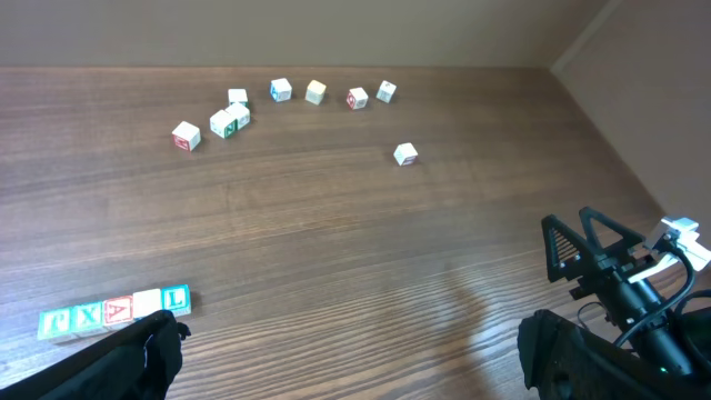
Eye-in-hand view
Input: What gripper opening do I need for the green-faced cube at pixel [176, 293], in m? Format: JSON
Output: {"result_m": 0.031}
